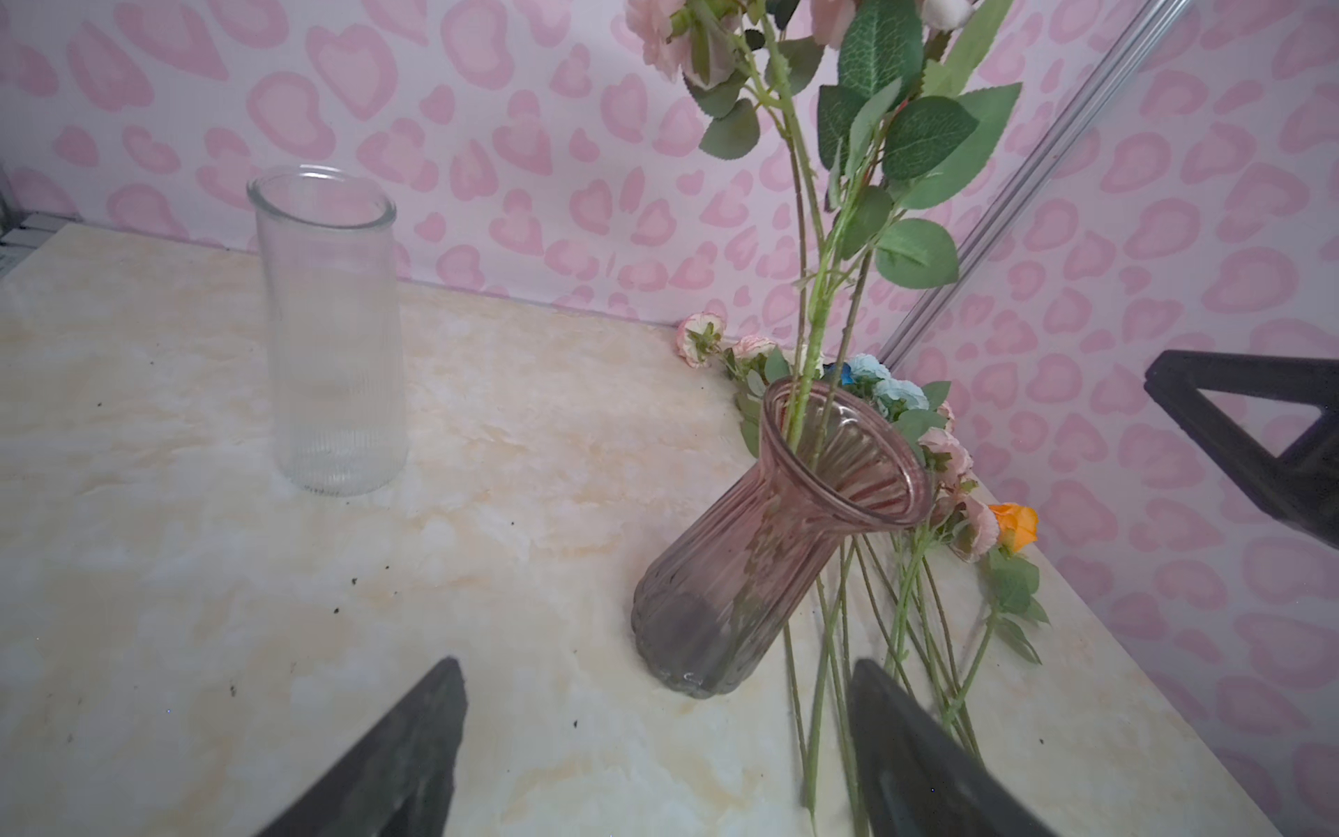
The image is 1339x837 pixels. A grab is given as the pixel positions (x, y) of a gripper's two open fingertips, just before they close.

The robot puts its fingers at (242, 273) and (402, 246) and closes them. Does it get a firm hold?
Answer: Yes

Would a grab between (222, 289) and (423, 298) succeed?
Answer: No

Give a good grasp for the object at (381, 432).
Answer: [[229, 245], [415, 262]]

